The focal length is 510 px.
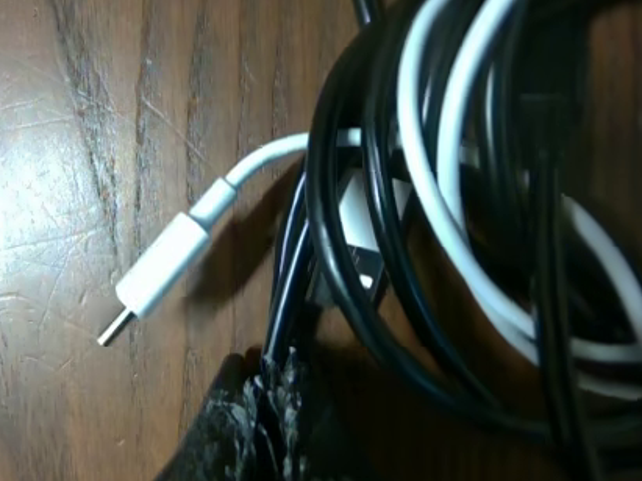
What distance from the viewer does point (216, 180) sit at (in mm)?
95

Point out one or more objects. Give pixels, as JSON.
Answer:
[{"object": "white cable", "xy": [263, 158]}, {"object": "black cable", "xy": [344, 121]}]

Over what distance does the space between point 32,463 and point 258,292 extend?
5.9cm

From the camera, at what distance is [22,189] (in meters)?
0.094

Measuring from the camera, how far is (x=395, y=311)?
9.6 cm

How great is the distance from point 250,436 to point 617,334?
6.4 centimetres

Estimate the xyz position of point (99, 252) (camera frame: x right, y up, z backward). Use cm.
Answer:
(-4.4, -0.2, -9.6)

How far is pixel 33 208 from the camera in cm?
9.5

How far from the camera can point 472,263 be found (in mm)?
82

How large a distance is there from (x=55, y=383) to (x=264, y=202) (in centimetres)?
5.6

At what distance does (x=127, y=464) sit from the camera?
99 millimetres

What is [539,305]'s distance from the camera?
80 mm

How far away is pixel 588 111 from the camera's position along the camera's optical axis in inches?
3.84

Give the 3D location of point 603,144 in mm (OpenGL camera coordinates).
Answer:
(51, 18, -98)
